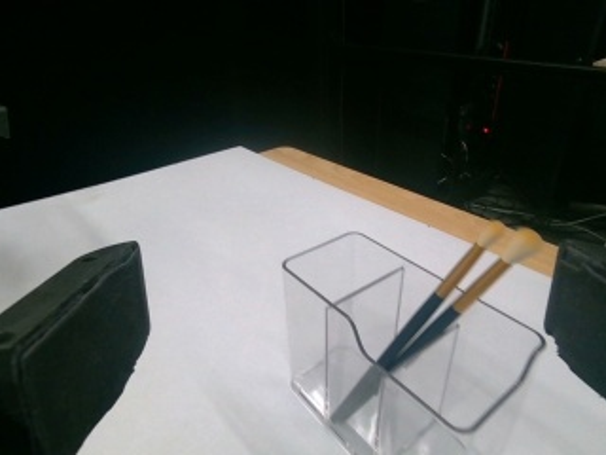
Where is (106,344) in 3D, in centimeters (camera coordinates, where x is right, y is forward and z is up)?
(-3.4, 7.3, -2.1)

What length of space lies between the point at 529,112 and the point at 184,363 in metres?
1.75

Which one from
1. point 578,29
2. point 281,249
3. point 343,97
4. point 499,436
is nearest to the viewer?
point 499,436

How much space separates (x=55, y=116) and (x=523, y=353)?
1.10 meters

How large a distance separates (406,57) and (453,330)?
1212 mm

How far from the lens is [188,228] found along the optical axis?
0.49 metres

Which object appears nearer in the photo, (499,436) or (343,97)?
(499,436)

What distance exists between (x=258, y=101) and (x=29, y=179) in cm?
71.9

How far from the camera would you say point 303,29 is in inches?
56.28

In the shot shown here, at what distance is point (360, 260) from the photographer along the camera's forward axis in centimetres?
27.1

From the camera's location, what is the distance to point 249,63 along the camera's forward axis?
4.335 ft

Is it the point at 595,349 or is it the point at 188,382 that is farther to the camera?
the point at 188,382

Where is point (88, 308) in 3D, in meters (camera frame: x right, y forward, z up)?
(-0.035, 0.068, -0.013)

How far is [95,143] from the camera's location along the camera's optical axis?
1063 millimetres

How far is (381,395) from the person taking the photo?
19.5 centimetres

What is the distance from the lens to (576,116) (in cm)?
146.4

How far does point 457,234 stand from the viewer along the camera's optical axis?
497 millimetres

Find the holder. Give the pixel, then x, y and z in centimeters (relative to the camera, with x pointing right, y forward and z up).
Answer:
(427,382), at (6.7, 22.2, -8.4)
